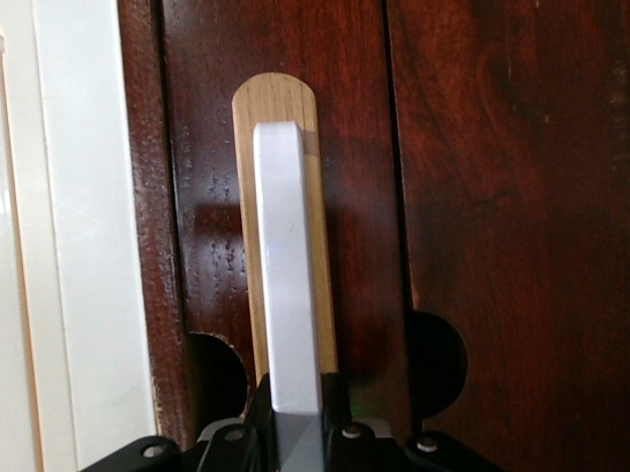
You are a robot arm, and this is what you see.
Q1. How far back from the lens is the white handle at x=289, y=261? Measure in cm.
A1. ~13.2 cm

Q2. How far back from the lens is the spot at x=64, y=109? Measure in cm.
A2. ~16.0 cm

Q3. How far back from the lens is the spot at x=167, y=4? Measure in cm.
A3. ~16.0 cm

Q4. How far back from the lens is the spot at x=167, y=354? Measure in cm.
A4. ~16.4 cm

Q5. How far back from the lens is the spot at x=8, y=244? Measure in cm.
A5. ~16.2 cm

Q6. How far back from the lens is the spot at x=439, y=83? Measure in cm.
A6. ~16.4 cm

